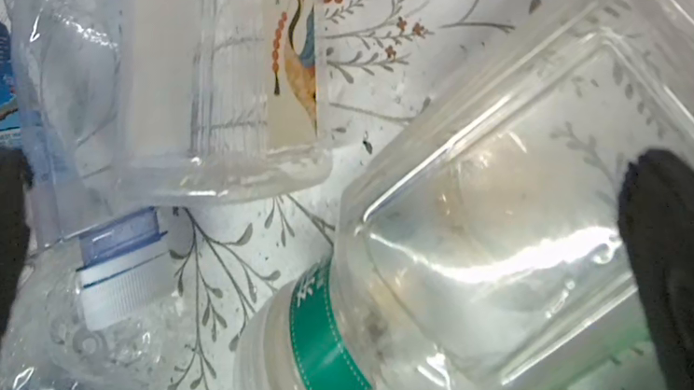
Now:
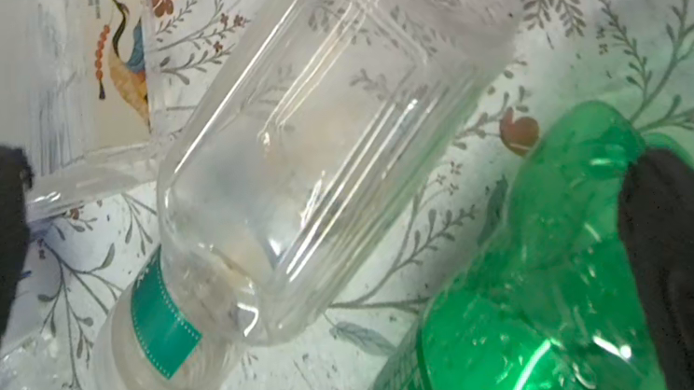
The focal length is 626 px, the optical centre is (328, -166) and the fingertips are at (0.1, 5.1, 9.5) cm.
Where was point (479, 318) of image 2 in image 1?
out of view
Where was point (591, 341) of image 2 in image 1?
out of view
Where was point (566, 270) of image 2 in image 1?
out of view
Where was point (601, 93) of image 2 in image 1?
out of view
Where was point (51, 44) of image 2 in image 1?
[208, 2]
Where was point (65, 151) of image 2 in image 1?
[215, 112]
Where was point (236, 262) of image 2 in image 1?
[421, 318]
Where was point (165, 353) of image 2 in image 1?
[322, 381]
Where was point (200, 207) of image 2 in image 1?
[383, 243]
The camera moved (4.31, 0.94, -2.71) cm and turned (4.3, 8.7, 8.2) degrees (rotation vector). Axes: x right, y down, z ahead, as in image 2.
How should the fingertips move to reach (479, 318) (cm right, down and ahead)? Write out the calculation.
Match in image 1: out of view, so can't triangulate
Depth by eye ≈ 14.5 cm
Right of the camera ≈ 3.5 cm
Down from the camera ≈ 10.5 cm
Offset = (right, down, depth) − fingertips = (3.5, 10.5, 14.5) − (0.1, 5.1, 9.5) = (3.4, 5.4, 5.0) cm
Between the fingers? no
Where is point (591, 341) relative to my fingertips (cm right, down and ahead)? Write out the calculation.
Match in image 1: out of view, so can't triangulate
Depth by eye ≈ 12.9 cm
Right of the camera ≈ 5.4 cm
Down from the camera ≈ 9.8 cm
Offset = (right, down, depth) − fingertips = (5.4, 9.8, 12.9) − (0.1, 5.1, 9.5) = (5.3, 4.7, 3.4) cm
Between the fingers? no
